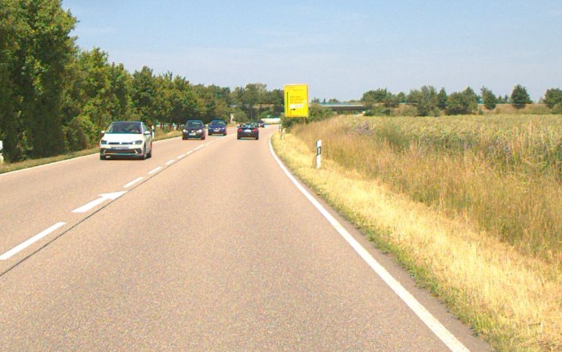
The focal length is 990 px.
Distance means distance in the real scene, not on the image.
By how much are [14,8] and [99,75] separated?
26.1m

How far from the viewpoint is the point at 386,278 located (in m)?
9.95

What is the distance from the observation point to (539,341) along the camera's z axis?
693 cm

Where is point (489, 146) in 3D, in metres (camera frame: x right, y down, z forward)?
(4.91, -0.68, 23.36)

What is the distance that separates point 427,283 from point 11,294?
3.83 meters

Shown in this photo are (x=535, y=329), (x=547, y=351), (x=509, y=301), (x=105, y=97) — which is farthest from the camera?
(x=105, y=97)

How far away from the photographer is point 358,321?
7814 millimetres

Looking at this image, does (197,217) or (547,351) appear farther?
(197,217)

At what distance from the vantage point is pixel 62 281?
941cm

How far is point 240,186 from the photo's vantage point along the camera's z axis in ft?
77.1

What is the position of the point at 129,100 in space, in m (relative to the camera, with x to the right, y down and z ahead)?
(-11.12, -5.33, 72.17)

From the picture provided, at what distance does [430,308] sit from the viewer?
838cm

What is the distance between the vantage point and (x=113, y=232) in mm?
13446

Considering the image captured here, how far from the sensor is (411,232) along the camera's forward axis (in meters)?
13.4

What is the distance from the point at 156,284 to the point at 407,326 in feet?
8.98

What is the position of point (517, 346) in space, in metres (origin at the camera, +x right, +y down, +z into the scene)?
(1.61, 1.10, 6.82)

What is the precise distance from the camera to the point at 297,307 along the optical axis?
8297mm

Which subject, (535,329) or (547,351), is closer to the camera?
(547,351)

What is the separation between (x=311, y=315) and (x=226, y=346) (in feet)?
4.60

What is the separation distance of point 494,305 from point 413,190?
14.5 meters

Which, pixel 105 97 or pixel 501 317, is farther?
pixel 105 97

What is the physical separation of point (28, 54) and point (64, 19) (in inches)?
176

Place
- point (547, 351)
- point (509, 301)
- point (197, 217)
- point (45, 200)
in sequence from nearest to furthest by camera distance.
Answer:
point (547, 351), point (509, 301), point (197, 217), point (45, 200)
